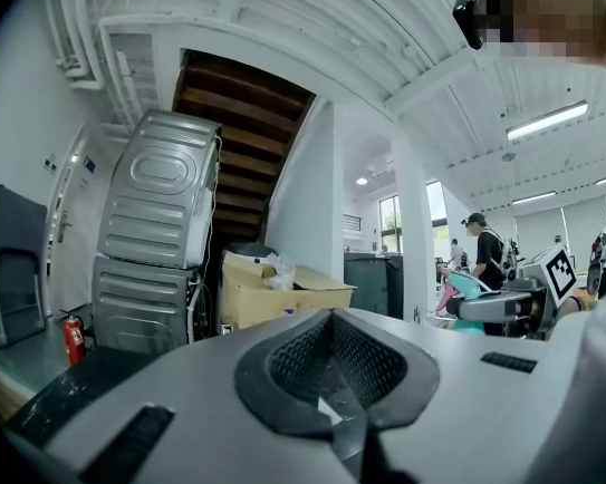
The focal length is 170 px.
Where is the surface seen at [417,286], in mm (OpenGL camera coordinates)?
(1018, -417, -1290)

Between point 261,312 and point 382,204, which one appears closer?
point 261,312

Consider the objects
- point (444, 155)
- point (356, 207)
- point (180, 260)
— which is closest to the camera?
point (180, 260)

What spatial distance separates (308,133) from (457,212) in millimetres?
4525

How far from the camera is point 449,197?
11.861 feet

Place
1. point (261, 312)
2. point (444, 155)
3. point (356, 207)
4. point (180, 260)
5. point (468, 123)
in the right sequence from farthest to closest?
1. point (356, 207)
2. point (444, 155)
3. point (468, 123)
4. point (180, 260)
5. point (261, 312)

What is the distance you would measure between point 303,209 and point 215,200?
4.014ft

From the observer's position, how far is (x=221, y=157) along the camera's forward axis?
1.627 m

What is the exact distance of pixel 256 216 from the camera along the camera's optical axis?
246.6cm

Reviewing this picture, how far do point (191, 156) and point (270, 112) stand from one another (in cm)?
110.2

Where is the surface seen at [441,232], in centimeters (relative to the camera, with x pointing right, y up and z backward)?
(395.3, 21.7, -389.0)

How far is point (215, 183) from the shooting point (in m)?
1.215

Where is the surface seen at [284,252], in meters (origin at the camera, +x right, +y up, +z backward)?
(-0.209, -0.117, -1.859)

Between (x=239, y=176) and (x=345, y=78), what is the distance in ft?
5.111

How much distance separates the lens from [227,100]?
1.229 metres

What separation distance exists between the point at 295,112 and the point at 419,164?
1.409m

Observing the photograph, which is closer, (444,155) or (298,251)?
(298,251)

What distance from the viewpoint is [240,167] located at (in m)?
1.760

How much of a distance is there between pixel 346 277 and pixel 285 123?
160.1 cm

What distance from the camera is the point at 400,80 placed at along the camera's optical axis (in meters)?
1.041

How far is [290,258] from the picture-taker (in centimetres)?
166.4

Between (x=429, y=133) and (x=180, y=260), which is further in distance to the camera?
(x=429, y=133)

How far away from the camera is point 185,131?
74.9cm
